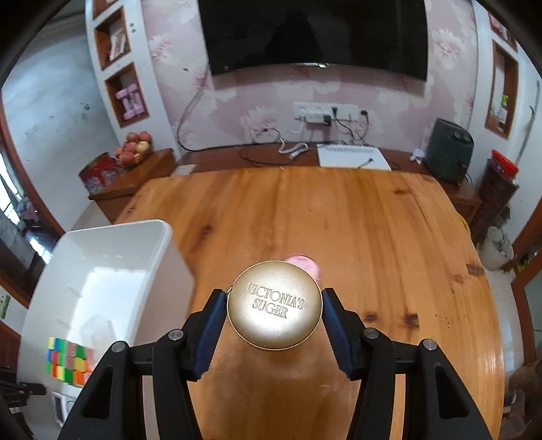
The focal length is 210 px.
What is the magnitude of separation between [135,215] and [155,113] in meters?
1.010

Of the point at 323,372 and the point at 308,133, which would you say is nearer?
the point at 323,372

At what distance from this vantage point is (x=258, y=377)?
164mm

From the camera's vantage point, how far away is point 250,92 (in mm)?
906

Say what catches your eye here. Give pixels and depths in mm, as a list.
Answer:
- gold round tin (274, 309): 105 mm
- brown wooden table (390, 237): 252 mm

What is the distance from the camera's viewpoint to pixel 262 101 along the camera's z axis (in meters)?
0.942

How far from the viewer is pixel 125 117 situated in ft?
3.083

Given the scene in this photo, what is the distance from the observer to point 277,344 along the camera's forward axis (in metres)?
0.098

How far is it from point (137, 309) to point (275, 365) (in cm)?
13.1

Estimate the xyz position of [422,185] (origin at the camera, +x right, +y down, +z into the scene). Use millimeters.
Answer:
(286, -104, 319)

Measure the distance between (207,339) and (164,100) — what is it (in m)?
1.399

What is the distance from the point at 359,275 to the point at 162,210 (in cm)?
34.3

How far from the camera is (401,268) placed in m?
0.220

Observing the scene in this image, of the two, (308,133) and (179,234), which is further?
(308,133)

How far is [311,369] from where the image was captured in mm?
164

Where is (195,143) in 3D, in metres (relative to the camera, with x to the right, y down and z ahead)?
(-0.509, -0.627, 1.186)

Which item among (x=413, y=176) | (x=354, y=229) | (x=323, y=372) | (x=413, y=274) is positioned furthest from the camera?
(x=413, y=176)

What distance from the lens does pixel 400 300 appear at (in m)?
0.194
